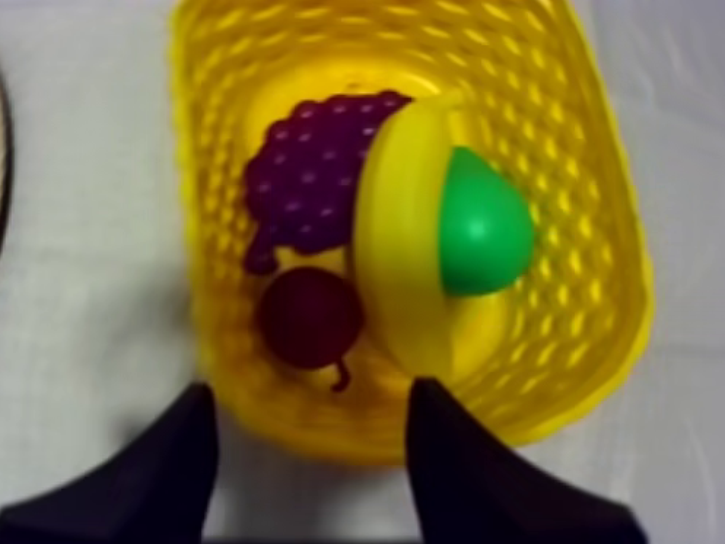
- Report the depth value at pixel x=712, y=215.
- The depth is 13.7 in.
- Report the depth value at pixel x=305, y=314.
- The depth is 9.7 in.
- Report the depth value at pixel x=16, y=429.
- The depth is 10.0 in.
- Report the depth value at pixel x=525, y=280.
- The depth is 11.6 in.
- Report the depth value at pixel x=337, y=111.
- The depth is 10.4 in.
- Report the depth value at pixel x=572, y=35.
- The depth is 9.2 in.
